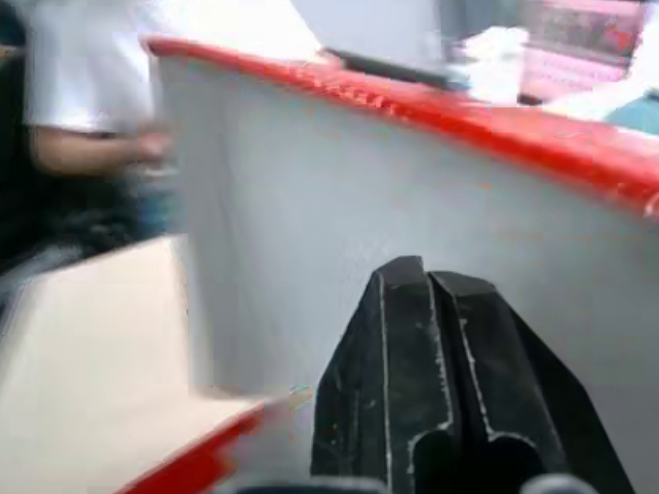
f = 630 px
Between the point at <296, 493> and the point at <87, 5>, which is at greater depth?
the point at <87, 5>

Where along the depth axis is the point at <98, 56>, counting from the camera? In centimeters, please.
105.7 cm

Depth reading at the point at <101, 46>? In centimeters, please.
105.2 cm

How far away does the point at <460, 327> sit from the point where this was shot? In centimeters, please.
7.4 cm

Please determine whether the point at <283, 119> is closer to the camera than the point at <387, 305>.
no

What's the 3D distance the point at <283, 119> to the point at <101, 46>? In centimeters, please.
98.9 cm

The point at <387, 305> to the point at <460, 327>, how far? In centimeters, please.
0.9 cm

